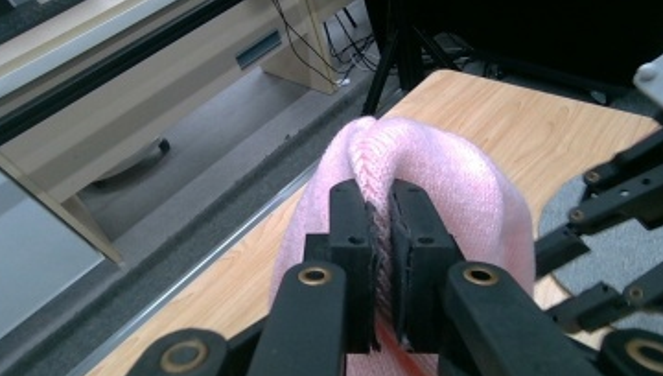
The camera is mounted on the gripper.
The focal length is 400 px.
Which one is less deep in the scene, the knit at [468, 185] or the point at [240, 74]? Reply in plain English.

The knit at [468, 185] is closer to the camera.

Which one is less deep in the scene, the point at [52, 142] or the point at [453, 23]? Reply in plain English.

The point at [52, 142] is closer to the camera.

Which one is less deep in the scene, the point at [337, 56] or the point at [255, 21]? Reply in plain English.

The point at [255, 21] is closer to the camera.

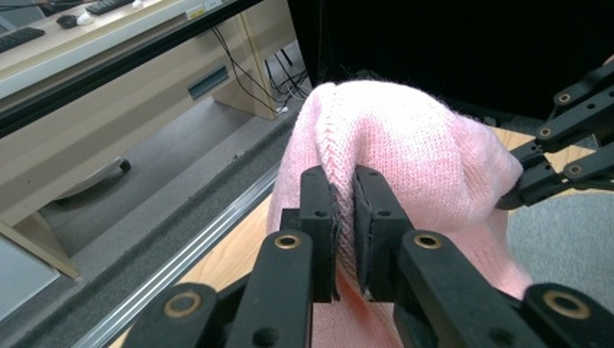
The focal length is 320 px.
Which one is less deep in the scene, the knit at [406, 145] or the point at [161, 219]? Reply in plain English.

The knit at [406, 145] is closer to the camera.

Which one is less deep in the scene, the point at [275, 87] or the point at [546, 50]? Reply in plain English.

The point at [546, 50] is closer to the camera.

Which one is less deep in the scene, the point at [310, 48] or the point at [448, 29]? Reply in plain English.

The point at [448, 29] is closer to the camera.

